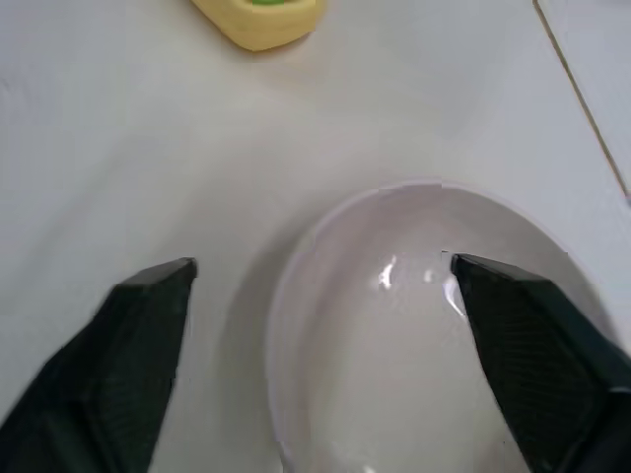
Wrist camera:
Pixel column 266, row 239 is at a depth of 18.2 centimetres.
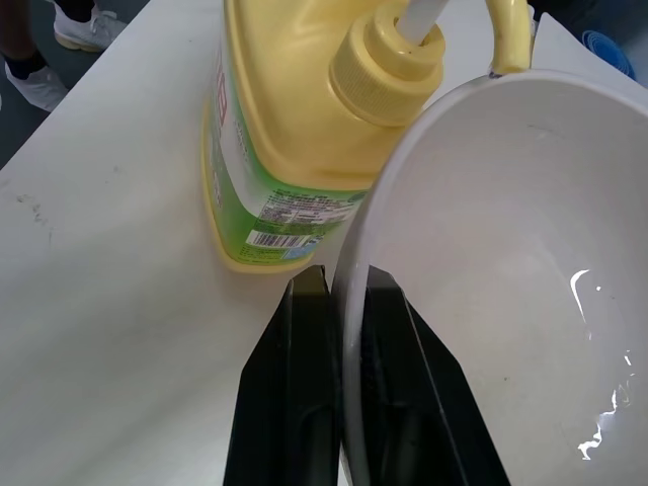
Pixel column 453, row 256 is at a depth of 12.9 centimetres.
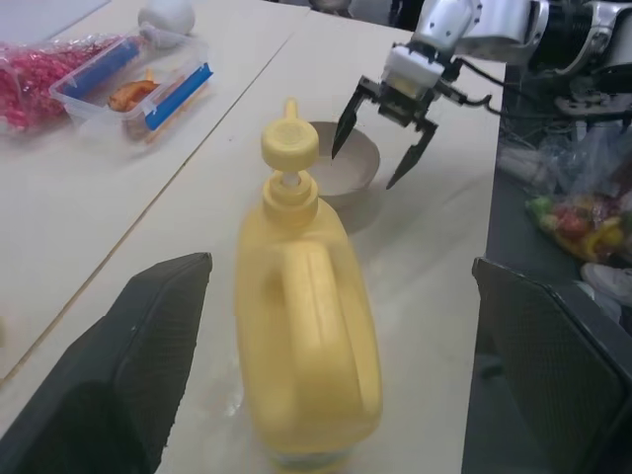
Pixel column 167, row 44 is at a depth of 59.9 centimetres.
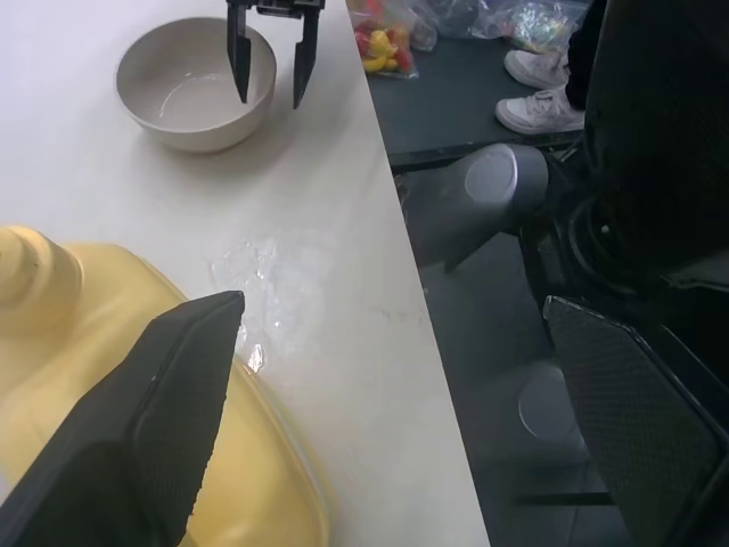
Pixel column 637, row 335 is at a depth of 7.2 centimetres.
